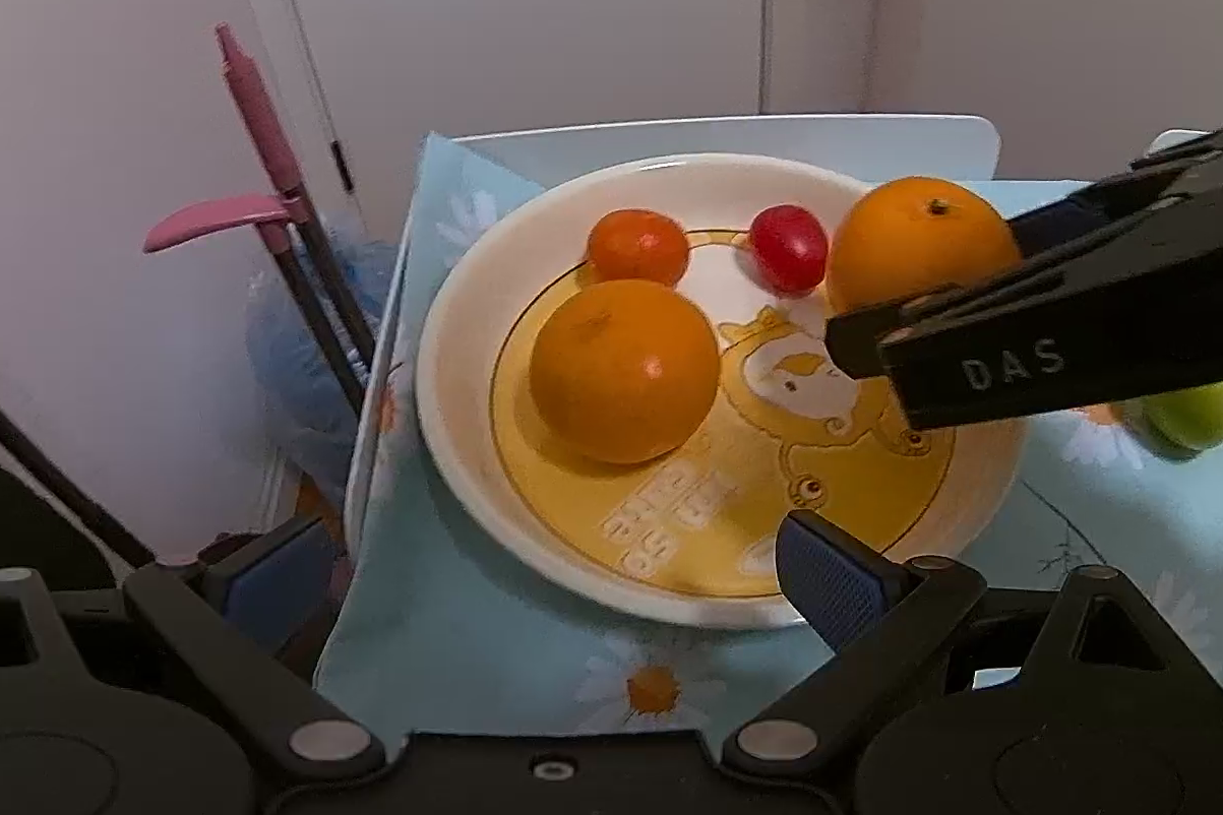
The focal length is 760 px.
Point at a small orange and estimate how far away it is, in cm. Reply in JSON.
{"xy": [623, 364], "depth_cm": 21.6}
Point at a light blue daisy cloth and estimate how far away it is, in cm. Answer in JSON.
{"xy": [448, 639], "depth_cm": 20.7}
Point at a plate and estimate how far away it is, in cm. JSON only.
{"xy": [668, 538], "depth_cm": 22.3}
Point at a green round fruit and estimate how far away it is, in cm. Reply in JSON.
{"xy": [1194, 419], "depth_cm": 19.8}
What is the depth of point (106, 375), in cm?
73.2
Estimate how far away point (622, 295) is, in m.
0.231
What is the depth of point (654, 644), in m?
0.206
